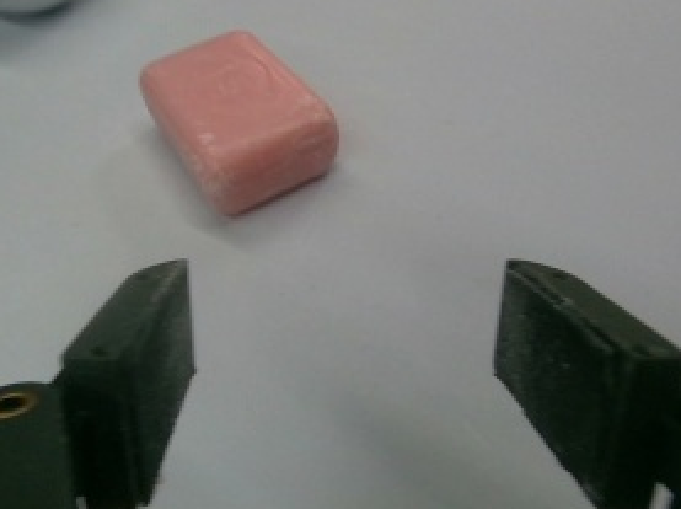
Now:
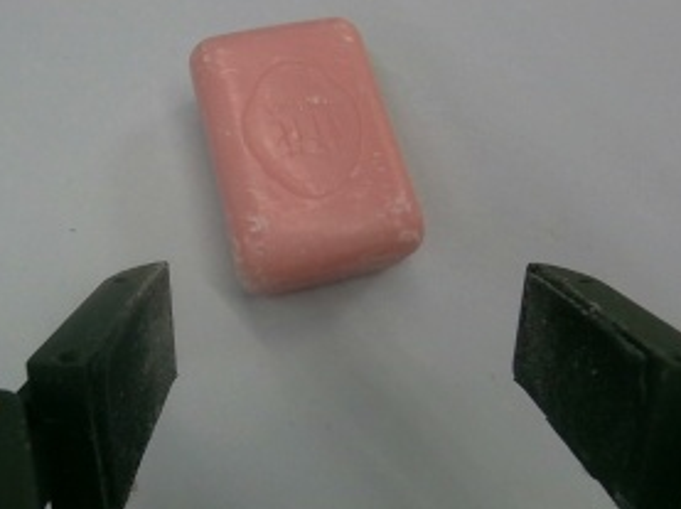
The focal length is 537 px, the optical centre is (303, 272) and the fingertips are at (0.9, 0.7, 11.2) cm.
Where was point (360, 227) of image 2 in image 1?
[284, 121]
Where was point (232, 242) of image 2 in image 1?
[194, 164]
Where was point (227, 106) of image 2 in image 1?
[170, 89]
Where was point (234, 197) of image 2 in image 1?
[187, 133]
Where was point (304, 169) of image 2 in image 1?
[233, 104]
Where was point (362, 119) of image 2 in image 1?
[267, 67]
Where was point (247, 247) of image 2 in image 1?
[203, 154]
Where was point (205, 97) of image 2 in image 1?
[154, 92]
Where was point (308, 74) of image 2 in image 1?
[223, 58]
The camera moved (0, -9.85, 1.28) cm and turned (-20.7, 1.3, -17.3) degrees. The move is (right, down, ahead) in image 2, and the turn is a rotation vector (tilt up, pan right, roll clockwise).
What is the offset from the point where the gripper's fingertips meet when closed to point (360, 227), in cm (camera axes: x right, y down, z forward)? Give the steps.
Match in image 1: (284, 121)
Lens distortion: small
With the camera's turn undone = (284, 121) rotated by (20.7, -1.3, 17.3) degrees = (355, -121)
Shift in y = -121 - 227 = -348 px
Pixels from centre = -121 - 272 = -393 px
Depth = (focal length * move down - pixels from centre * move ahead) / shift = (537 * (-9.85) - (-393) * 1.28) / (-348) = (-5289.45 - (-503.04)) / (-348) = -4786.41 / (-348) = 13.8 cm
Right of the camera = (x - centre x) * depth / focal length = (360 - 303) * 13.8 / 537 = 1.5 cm
Down from the camera = (y - centre y) * depth / focal length = (227 - 272) * 13.8 / 537 = -1.2 cm
Offset = (right, down, depth) - fingertips = (1.5, -1.2, 13.8) - (0.9, 0.7, 11.2) = (0.6, -1.9, 2.6) cm
Between the fingers? no
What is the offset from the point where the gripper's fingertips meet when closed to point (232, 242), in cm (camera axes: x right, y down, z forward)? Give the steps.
Match in image 1: (194, 164)
Lens distortion: small
With the camera's turn undone = (194, 164) rotated by (20.7, -1.3, 17.3) degrees = (238, -100)
Shift in y = -100 - 242 = -342 px
Pixels from centre = -100 - 272 = -372 px
Depth = (focal length * move down - pixels from centre * move ahead) / shift = (537 * (-9.85) - (-372) * 1.28) / (-342) = (-5289.45 - (-476.16)) / (-342) = -4813.29 / (-342) = 14.1 cm
Right of the camera = (x - centre x) * depth / focal length = (232 - 303) * 14.1 / 537 = -1.9 cm
Down from the camera = (y - centre y) * depth / focal length = (242 - 272) * 14.1 / 537 = -0.8 cm
Offset = (right, down, depth) - fingertips = (-1.9, -0.8, 14.1) - (0.9, 0.7, 11.2) = (-2.8, -1.5, 2.9) cm
Between the fingers? no
